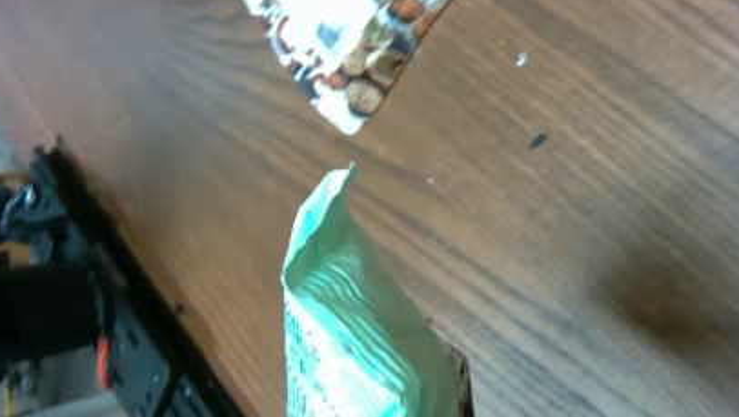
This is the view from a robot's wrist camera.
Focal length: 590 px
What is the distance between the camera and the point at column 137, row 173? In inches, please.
17.9 inches
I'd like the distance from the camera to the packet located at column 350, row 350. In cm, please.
9.2 centimeters
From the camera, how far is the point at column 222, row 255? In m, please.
0.387 meters
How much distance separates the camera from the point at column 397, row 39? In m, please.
0.268 meters
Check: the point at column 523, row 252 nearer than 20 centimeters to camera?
no
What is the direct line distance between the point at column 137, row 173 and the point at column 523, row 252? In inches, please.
12.6 inches
